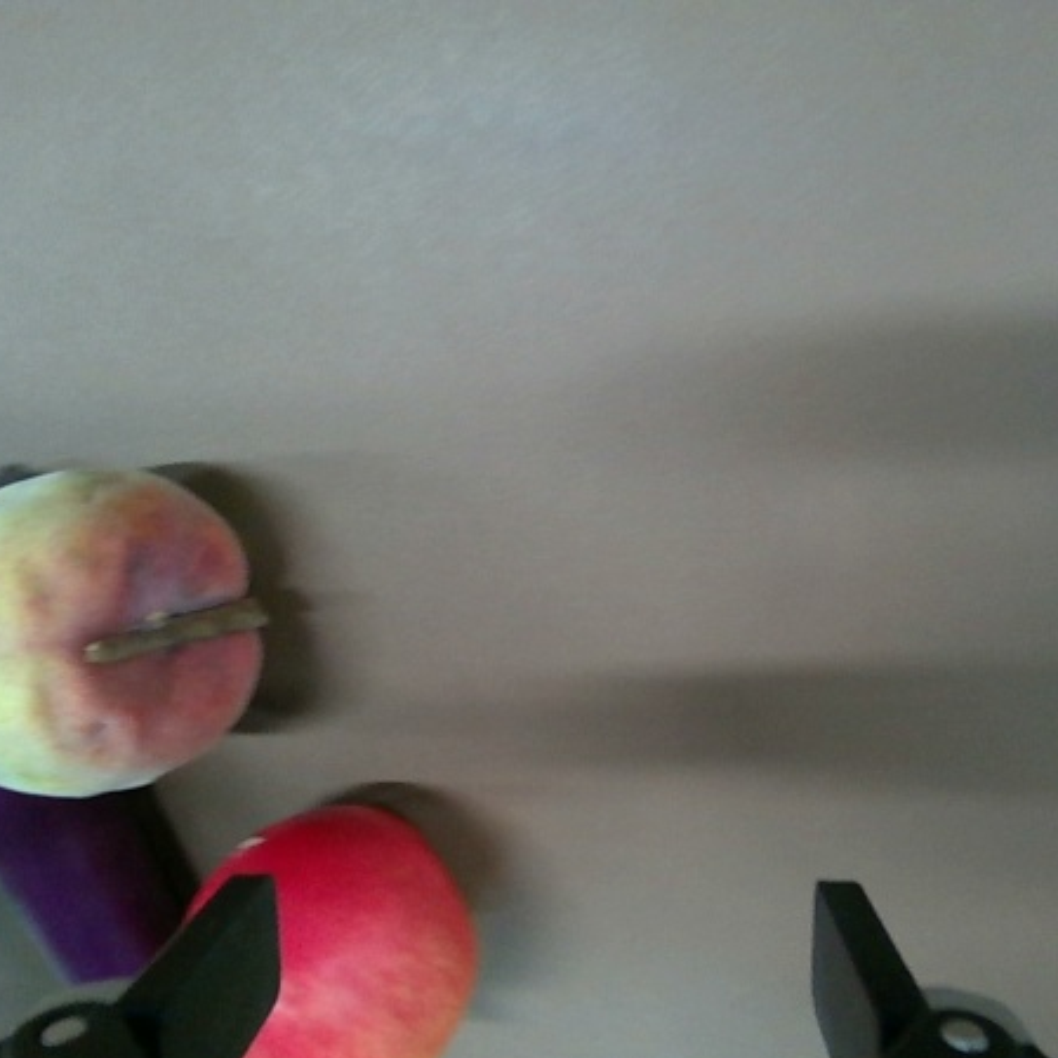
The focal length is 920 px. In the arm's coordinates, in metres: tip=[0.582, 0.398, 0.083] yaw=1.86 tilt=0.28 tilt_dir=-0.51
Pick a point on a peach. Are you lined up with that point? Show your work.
Peach: at (69, 623)
Spot straight below the gripper: (634, 694)
Offset right in the picture ≈ -0.114 m
Offset up in the picture ≈ 0.037 m
Picture right, in the arm's axes = (cos(yaw), sin(yaw)) = (cos(1.86), sin(1.86)) = (-0.285, 0.958)
Picture up, in the arm's axes = (-sin(yaw), cos(yaw)) = (-0.958, -0.285)
Move = offset right · picture right + offset up · picture up = -0.114 · (-0.285, 0.958) + 0.037 · (-0.958, -0.285) = (-0.003, -0.120) m
Goal = tip + move = (0.582, 0.398) + (-0.003, -0.120) = (0.579, 0.278) m
Distance to move = √((-0.003)² + (-0.120)²) = 0.120 m
Lined up (within 0.02 m)? 0.120 ≥ 0.02, so no
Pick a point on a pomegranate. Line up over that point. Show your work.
Pomegranate: at (338, 967)
Spot straight below the gripper: (634, 694)
Offset right in the picture ≈ -0.062 m
Offset up in the picture ≈ -0.049 m
Picture right, in the arm's axes = (cos(yaw), sin(yaw)) = (cos(1.86), sin(1.86)) = (-0.285, 0.958)
Picture up, in the arm's axes = (-sin(yaw), cos(yaw)) = (-0.958, -0.285)
Move = offset right · picture right + offset up · picture up = -0.062 · (-0.285, 0.958) + (-0.049) · (-0.958, -0.285) = (0.065, -0.045) m
Goal = tip + move = (0.582, 0.398) + (0.065, -0.045) = (0.647, 0.353) m
Distance to move = √(0.065² + (-0.045)²) = 0.079 m
Lined up before the move (within 0.02 m)? 0.079 ≥ 0.02, so no
